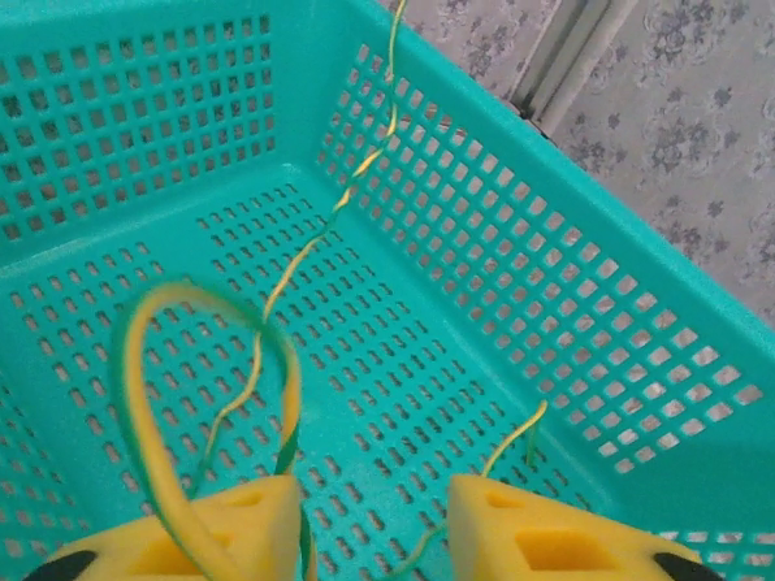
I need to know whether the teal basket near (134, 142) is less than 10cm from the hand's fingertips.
no

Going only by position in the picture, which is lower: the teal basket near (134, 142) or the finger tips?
the finger tips

